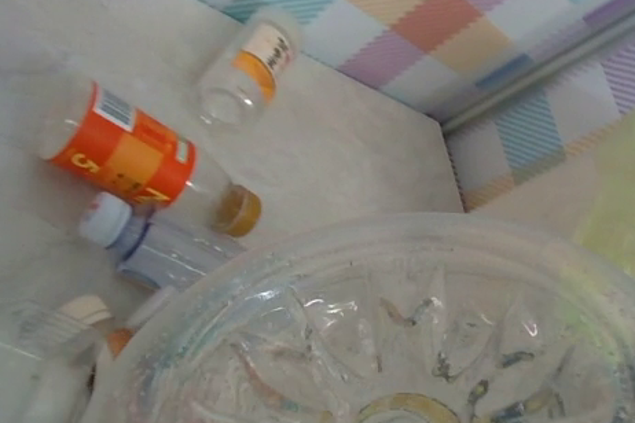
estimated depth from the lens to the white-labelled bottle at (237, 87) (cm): 44.4
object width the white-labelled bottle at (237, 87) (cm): 5.4
